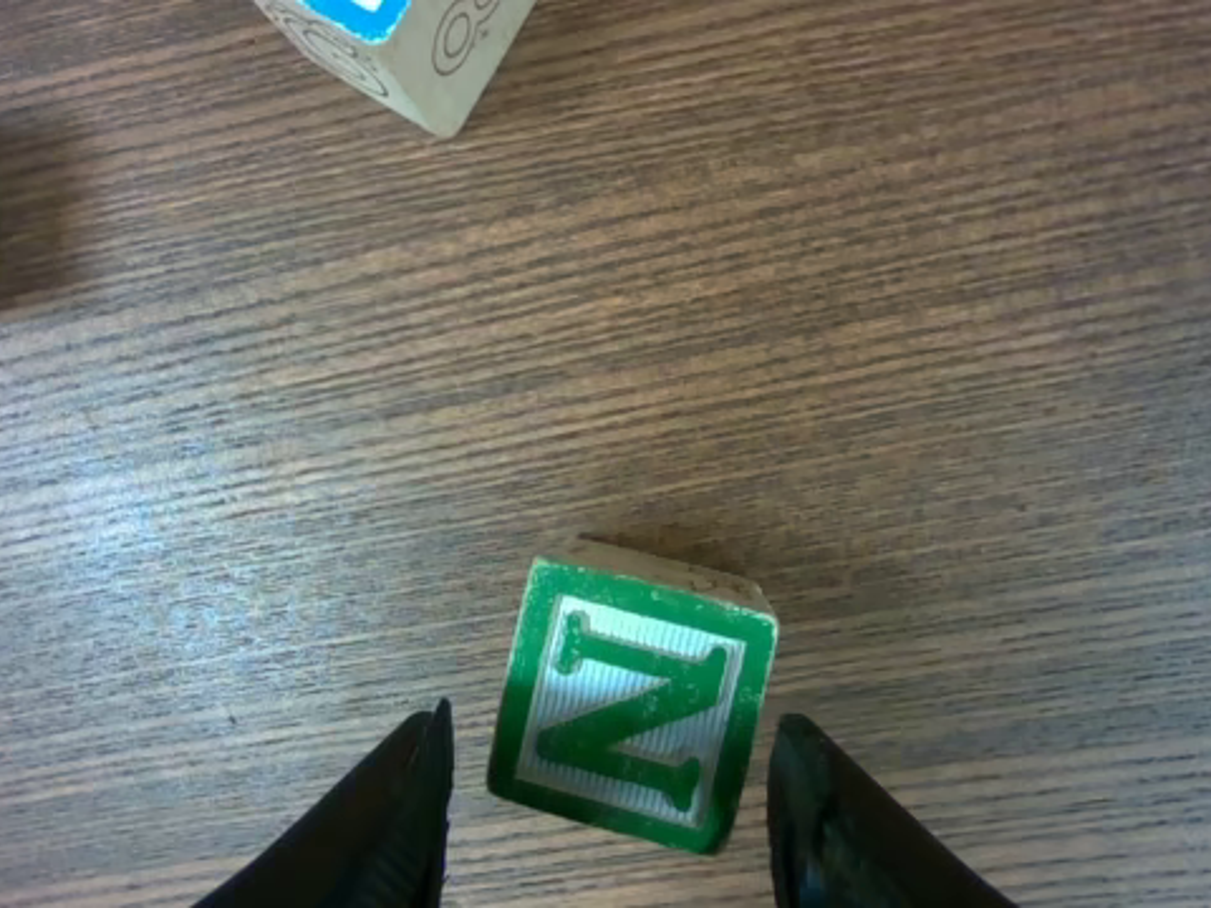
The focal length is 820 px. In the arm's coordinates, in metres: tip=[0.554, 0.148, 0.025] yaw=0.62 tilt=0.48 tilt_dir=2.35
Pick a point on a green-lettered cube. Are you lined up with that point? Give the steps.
Green-lettered cube: pixel (644, 651)
Going straight down, the gripper lands at: (608, 751)
Offset right in the image ≈ 0.005 m
Offset up in the image ≈ 0.012 m
Image right, in the arm's axes = (cos(yaw), sin(yaw)) = (cos(0.62), sin(0.62)) = (0.814, 0.581)
Image up, in the arm's axes = (-sin(yaw), cos(yaw)) = (-0.581, 0.814)
Move = offset right × image right + offset up × image up = 0.005 × (0.814, 0.581) + 0.012 × (-0.581, 0.814) = (-0.003, 0.013) m
New position = tip + move = (0.554, 0.148) + (-0.003, 0.013) = (0.551, 0.161) m
Distance to move = √((-0.003)² + 0.013²) = 0.013 m
Lined up (within 0.02 m)? 0.013 < 0.02, so yes
